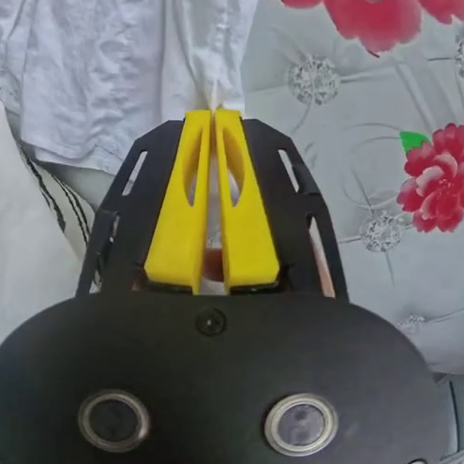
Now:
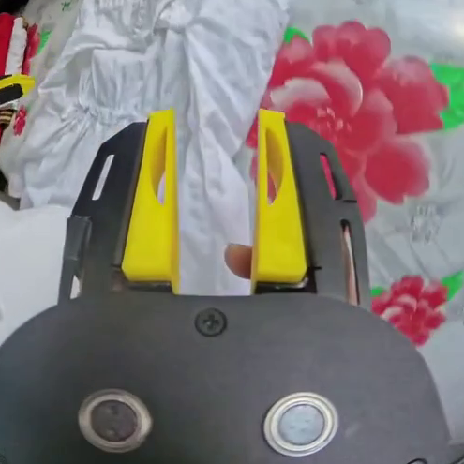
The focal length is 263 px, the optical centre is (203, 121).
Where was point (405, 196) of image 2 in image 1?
[452, 14]
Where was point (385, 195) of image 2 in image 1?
[430, 6]
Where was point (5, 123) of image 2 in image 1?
out of view
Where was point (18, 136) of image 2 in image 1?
out of view
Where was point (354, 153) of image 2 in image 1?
out of view
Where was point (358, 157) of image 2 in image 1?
out of view
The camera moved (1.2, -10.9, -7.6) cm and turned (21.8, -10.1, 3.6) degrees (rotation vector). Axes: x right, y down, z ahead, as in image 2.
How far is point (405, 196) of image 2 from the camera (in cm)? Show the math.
Match in image 1: (452, 14)
Lens distortion: too large to triangulate
Depth by eye ≈ 19.3 cm
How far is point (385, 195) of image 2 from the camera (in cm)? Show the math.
Match in image 1: (430, 6)
Lens distortion: too large to triangulate
Depth by eye ≈ 20.3 cm
